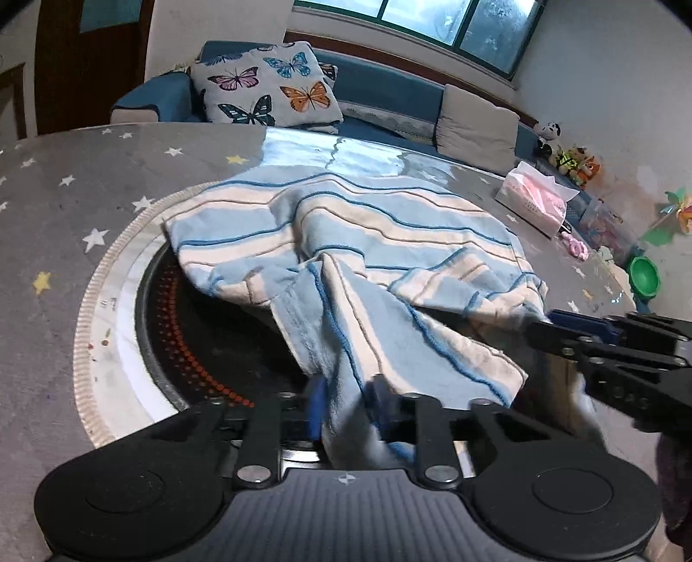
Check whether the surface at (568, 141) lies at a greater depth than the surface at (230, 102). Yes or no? yes
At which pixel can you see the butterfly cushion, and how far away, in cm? (268, 91), 109cm
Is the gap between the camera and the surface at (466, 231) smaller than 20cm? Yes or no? no
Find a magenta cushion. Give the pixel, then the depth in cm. I'd need a view that shows the magenta cushion, and this one doesn't.
